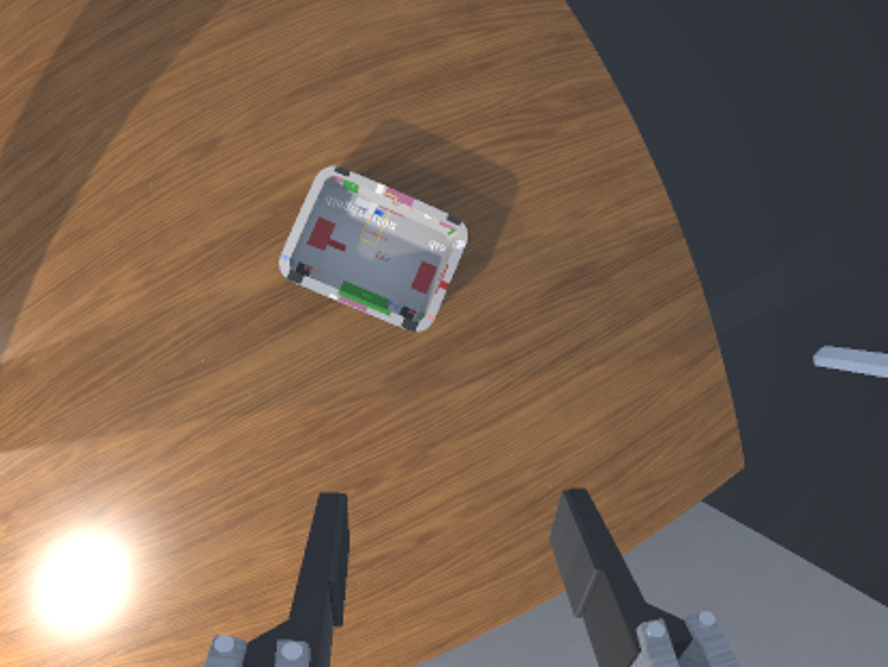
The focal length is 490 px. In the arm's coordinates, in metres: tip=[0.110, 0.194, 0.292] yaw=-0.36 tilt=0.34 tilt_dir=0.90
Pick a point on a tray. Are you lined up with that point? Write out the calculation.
Tray: pixel (374, 249)
Where the gripper would land: (380, 385)
Gap right in the image ~ -0.005 m
Gap up in the image ~ 0.113 m
Image right, in the arm's axes = (cos(yaw), sin(yaw)) = (cos(-0.36), sin(-0.36)) = (0.936, -0.352)
Image up, in the arm's axes = (-sin(yaw), cos(yaw)) = (0.352, 0.936)
Move = gap right * image right + gap up * image up = -0.005 * (0.936, -0.352) + 0.113 * (0.352, 0.936) = (0.035, 0.108) m
Goal = tip + move = (0.110, 0.194) + (0.035, 0.108) = (0.145, 0.302) m
Length of the move = sqrt(0.035**2 + 0.108**2) = 0.114 m
Lined up (within 0.02 m)? 0.114 >= 0.02, so no
